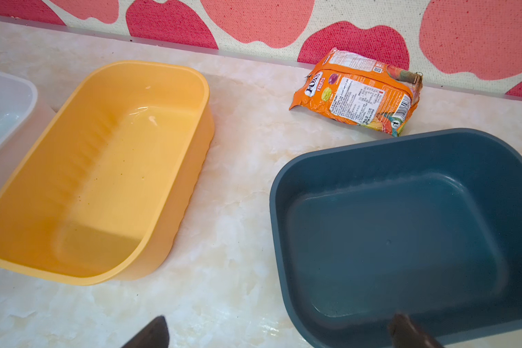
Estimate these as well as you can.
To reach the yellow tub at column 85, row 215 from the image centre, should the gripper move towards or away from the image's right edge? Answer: Away from.
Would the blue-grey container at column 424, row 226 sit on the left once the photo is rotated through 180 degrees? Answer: Yes.
